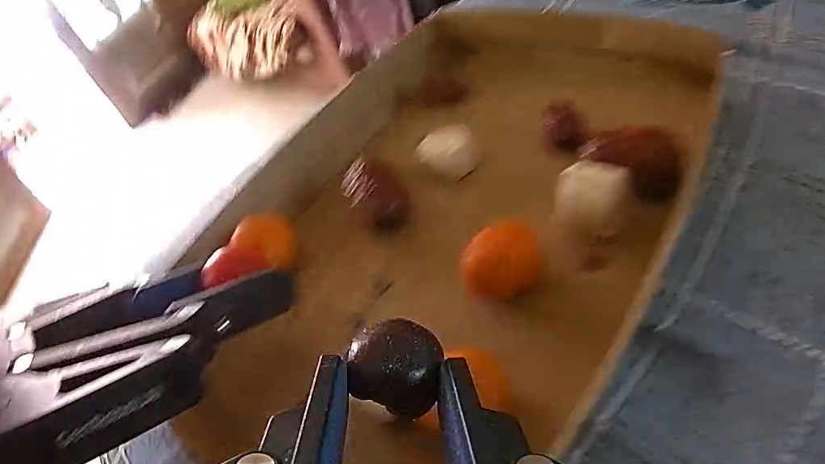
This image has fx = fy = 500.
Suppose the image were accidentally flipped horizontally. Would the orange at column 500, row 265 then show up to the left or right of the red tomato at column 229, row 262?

left

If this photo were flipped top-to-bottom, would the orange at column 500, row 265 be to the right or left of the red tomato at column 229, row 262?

right

